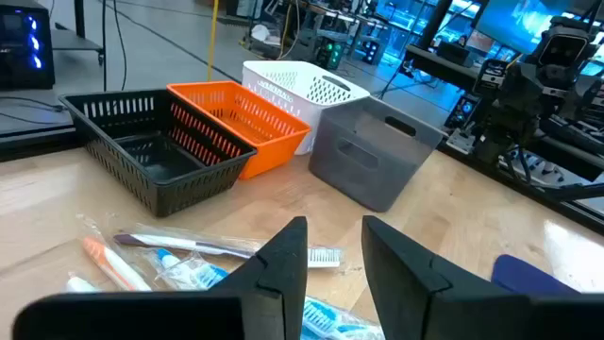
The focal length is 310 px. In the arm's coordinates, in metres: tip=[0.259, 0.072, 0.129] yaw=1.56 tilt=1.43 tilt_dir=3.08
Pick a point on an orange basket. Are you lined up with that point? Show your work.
Orange basket: pixel (242, 111)
Spot straight below the gripper: below the picture
Error right in the picture ≈ -0.074 m
Error up in the picture ≈ 0.343 m
Picture right, in the arm's axes = (cos(yaw), sin(yaw)) = (cos(1.56), sin(1.56)) = (0.011, 1.000)
Picture up, in the arm's axes = (-sin(yaw), cos(yaw)) = (-1.000, 0.011)
Move = error right × picture right + error up × picture up = -0.074 × (0.011, 1.000) + 0.343 × (-1.000, 0.011) = (-0.344, -0.070) m
Goal = tip + move = (0.259, 0.072) + (-0.344, -0.070) = (-0.085, 0.002) m
Length of the move = √((-0.344)² + (-0.070)²) = 0.351 m
Lined up (within 0.02 m)? 0.351 ≥ 0.02, so no
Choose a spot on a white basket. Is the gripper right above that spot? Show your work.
White basket: pixel (284, 89)
Spot straight below the gripper: below the picture
Error right in the picture ≈ -0.025 m
Error up in the picture ≈ 0.317 m
Picture right, in the arm's axes = (cos(yaw), sin(yaw)) = (cos(1.56), sin(1.56)) = (0.011, 1.000)
Picture up, in the arm's axes = (-sin(yaw), cos(yaw)) = (-1.000, 0.011)
Move = error right × picture right + error up × picture up = -0.025 × (0.011, 1.000) + 0.317 × (-1.000, 0.011) = (-0.317, -0.022) m
Goal = tip + move = (0.259, 0.072) + (-0.317, -0.022) = (-0.058, 0.050) m
Length of the move = √((-0.317)² + (-0.022)²) = 0.318 m
Lined up (within 0.02 m)? 0.318 ≥ 0.02, so no
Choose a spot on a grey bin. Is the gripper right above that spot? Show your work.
Grey bin: pixel (401, 140)
Spot straight below the gripper: below the picture
Error right in the picture ≈ 0.185 m
Error up in the picture ≈ 0.388 m
Picture right, in the arm's axes = (cos(yaw), sin(yaw)) = (cos(1.56), sin(1.56)) = (0.011, 1.000)
Picture up, in the arm's axes = (-sin(yaw), cos(yaw)) = (-1.000, 0.011)
Move = error right × picture right + error up × picture up = 0.185 × (0.011, 1.000) + 0.388 × (-1.000, 0.011) = (-0.386, 0.189) m
Goal = tip + move = (0.259, 0.072) + (-0.386, 0.189) = (-0.127, 0.261) m
Length of the move = √((-0.386)² + 0.189²) = 0.430 m
Lined up (within 0.02 m)? 0.430 ≥ 0.02, so no
